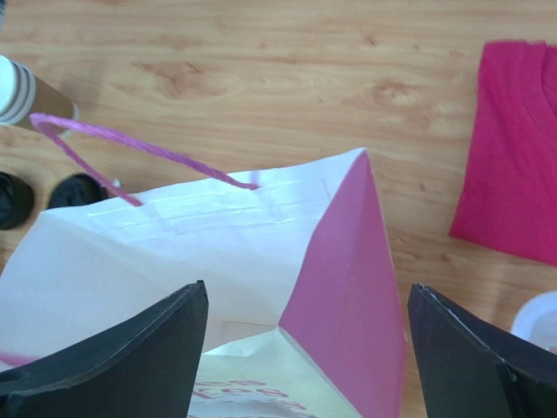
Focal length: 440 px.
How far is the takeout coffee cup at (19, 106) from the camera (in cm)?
60.5
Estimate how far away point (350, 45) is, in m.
0.545
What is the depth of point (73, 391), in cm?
6.7
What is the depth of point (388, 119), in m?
0.516
